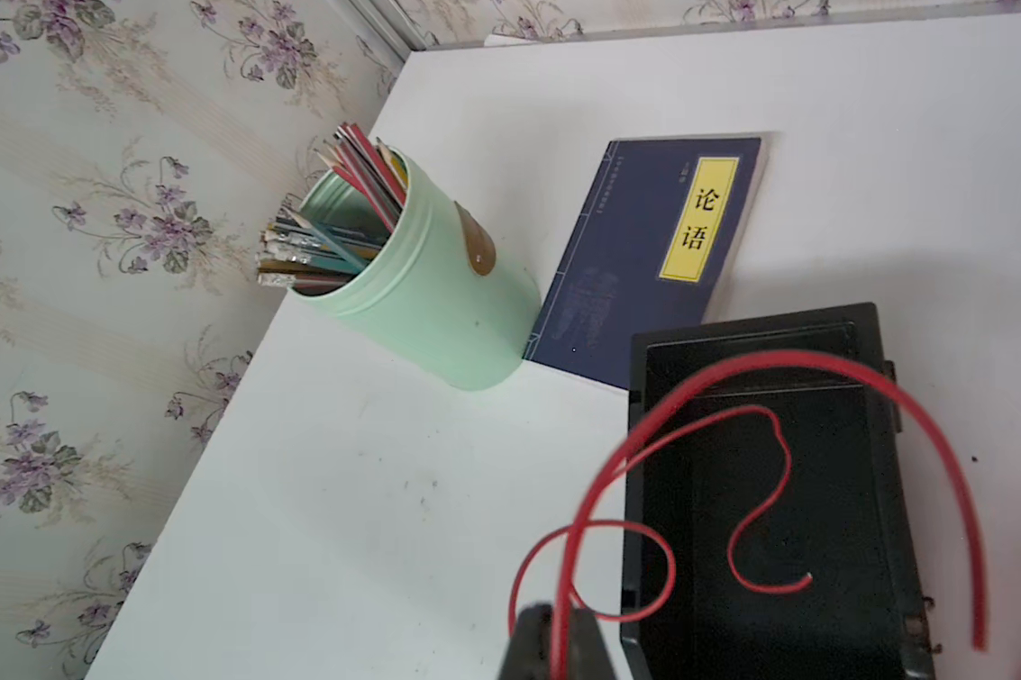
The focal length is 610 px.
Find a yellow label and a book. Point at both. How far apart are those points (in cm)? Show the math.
Yellow label: at (715, 168), depth ≈ 42.9 cm
Book: at (668, 198), depth ≈ 44.2 cm
Difference across the image ≈ 3.6 cm
Depth difference = 44.2 - 42.9 = 1.3 cm
Distance = sqrt(difference across the image^2 + depth difference^2) = sqrt(3.6^2 + 1.3^2) = 3.8 cm
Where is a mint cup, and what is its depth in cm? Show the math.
Location: (440, 300)
Edge pixels: (389, 349), (484, 230)
Apparent size = sqrt((484 - 389)^2 + (349 - 230)^2) = 152 px
Physical size ≈ 9.7 cm
Depth = focal length * physical size / apparent size = 610 * 9.7 / 152 = 38.9 cm
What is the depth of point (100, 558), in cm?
59.9
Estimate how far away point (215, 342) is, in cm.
65.2
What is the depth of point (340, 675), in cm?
42.5
